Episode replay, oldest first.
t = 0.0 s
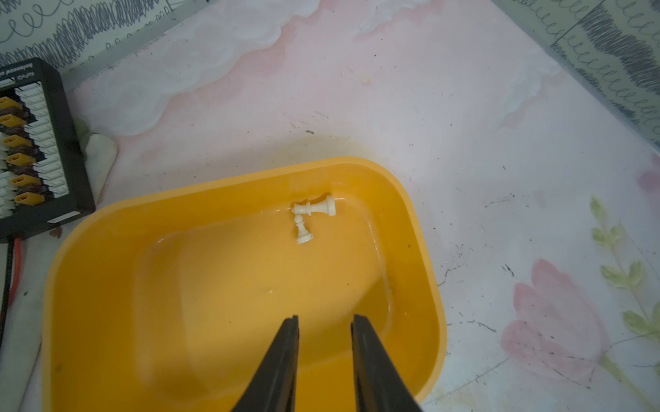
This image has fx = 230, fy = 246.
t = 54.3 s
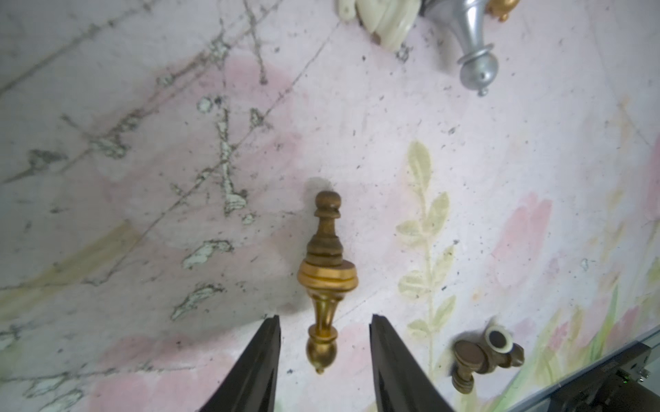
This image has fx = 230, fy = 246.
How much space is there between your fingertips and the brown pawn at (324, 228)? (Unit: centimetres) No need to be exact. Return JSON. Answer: {"estimate_cm": 4}
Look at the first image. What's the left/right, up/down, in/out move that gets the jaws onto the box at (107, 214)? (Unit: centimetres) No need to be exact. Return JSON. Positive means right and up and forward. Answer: {"right_cm": -14, "up_cm": 1, "forward_cm": 7}
